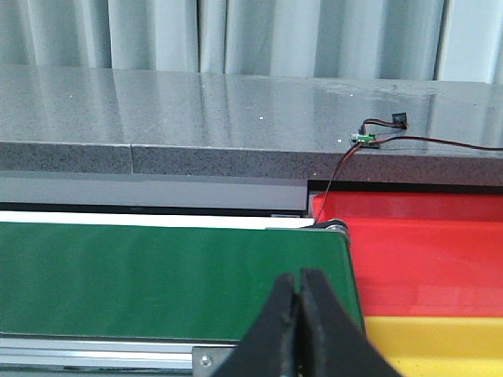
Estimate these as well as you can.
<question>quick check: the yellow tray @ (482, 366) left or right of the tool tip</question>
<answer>For the yellow tray @ (482, 366), it's right.</answer>
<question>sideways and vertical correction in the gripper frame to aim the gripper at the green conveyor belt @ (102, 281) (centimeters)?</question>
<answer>Shift 14.8 centimeters to the left and 11.9 centimeters down.</answer>
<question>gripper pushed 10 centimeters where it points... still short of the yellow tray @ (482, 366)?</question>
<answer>Yes</answer>
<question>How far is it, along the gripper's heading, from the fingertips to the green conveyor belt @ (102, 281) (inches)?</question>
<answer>About 7.8 inches.</answer>
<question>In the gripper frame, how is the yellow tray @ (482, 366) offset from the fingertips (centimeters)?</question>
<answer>In the end effector's own frame, reaching the yellow tray @ (482, 366) takes a move of 14.3 centimeters to the right, 19.3 centimeters down and 19.4 centimeters forward.</answer>
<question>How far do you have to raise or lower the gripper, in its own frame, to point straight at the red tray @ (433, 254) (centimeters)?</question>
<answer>The up/down offset of the red tray @ (433, 254) from the tool axis, in the gripper's frame, is 19.0 centimeters down.</answer>
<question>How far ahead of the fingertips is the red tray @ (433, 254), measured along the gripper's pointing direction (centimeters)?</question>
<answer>Approx. 36.7 centimeters.</answer>
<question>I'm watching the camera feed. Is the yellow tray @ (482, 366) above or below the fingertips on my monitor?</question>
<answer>In the camera image, the yellow tray @ (482, 366) is below the fingertips.</answer>
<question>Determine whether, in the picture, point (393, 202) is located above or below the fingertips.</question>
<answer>In the picture, point (393, 202) is above the fingertips.</answer>
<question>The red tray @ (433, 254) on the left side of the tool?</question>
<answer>No</answer>
